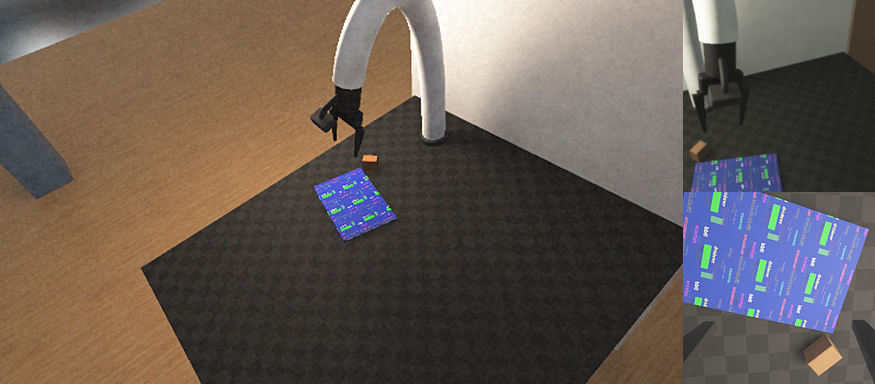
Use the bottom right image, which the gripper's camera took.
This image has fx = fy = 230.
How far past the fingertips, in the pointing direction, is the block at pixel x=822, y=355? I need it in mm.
162 mm or so.

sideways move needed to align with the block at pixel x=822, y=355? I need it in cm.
Roughly 3.9 cm to the right for the block at pixel x=822, y=355.

